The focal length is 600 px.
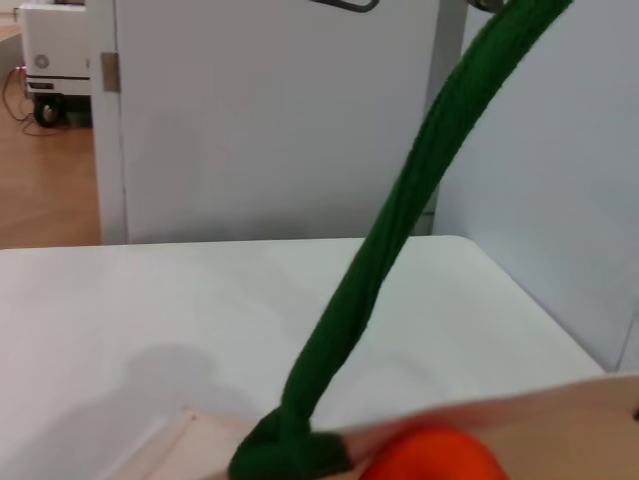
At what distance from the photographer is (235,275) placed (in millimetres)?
671

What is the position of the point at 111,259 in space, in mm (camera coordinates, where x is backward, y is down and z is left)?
(-694, 21, 245)

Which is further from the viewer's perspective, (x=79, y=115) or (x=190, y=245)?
(x=79, y=115)

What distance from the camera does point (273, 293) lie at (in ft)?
2.122

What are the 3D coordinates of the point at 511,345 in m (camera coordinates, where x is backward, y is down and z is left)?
(-0.599, 0.103, -0.183)

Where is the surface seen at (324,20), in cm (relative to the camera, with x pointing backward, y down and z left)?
(-78.0, -28.3, 0.2)

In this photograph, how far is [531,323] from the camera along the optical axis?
24.97 inches

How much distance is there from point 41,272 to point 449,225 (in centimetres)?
52.9

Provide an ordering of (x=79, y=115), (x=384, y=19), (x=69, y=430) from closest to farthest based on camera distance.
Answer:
(x=69, y=430)
(x=384, y=19)
(x=79, y=115)

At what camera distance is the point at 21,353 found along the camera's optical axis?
1.726 feet

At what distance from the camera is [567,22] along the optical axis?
62.3cm

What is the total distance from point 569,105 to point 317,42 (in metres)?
0.329

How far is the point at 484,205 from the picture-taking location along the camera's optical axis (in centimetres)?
79.0

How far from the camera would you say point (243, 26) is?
742mm

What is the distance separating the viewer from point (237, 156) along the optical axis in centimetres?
80.8

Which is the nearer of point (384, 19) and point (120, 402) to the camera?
point (120, 402)

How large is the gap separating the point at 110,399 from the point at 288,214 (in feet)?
1.422

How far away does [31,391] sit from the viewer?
1.587 ft

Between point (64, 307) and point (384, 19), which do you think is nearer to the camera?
point (64, 307)

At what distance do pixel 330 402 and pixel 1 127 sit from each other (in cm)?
251.4

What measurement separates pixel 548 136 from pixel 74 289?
0.529 meters

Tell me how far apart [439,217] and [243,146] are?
0.308 m

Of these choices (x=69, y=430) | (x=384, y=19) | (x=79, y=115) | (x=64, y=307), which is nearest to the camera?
(x=69, y=430)
